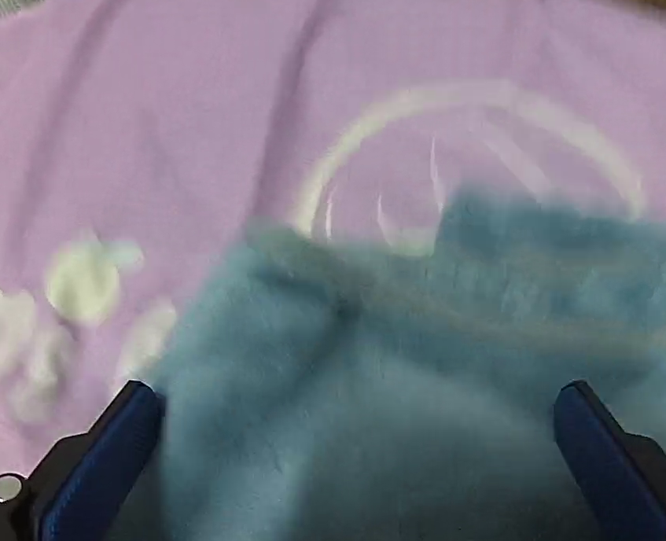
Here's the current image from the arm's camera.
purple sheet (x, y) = (125, 92)
